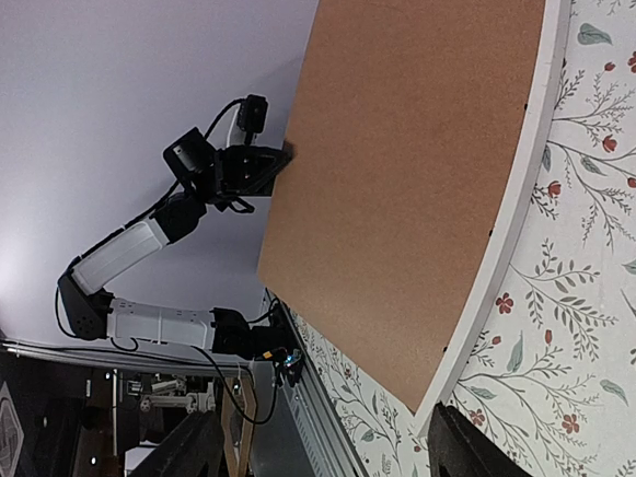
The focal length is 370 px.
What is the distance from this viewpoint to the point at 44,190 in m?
0.65

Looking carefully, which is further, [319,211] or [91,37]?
[91,37]

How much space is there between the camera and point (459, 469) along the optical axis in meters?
0.07

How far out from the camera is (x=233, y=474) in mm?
990

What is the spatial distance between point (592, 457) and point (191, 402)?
5.078ft

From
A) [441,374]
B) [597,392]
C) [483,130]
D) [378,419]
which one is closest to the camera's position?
[597,392]

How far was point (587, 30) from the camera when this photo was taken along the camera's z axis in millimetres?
191

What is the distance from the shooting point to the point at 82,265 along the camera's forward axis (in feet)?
1.72

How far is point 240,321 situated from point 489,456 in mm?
631

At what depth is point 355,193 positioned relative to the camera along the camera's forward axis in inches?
15.01

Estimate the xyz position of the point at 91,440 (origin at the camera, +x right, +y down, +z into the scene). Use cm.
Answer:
(-383.6, 341.9, 487.4)

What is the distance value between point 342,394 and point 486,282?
0.29 m

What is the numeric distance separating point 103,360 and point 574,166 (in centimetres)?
103.4

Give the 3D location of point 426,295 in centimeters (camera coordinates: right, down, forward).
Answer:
(9.4, 5.0, 31.1)

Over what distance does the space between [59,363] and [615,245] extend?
1.20 metres

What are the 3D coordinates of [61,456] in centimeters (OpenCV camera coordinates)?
(-383.2, 326.8, 400.0)

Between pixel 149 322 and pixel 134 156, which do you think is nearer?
pixel 149 322

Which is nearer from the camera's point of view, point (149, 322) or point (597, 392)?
point (597, 392)

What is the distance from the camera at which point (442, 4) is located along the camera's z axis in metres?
0.29

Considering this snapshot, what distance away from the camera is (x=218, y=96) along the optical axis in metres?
0.71

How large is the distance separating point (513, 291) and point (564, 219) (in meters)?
0.07

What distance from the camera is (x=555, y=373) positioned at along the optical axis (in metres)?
0.20

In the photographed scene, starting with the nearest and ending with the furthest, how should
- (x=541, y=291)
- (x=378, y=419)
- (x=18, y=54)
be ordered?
(x=541, y=291)
(x=378, y=419)
(x=18, y=54)
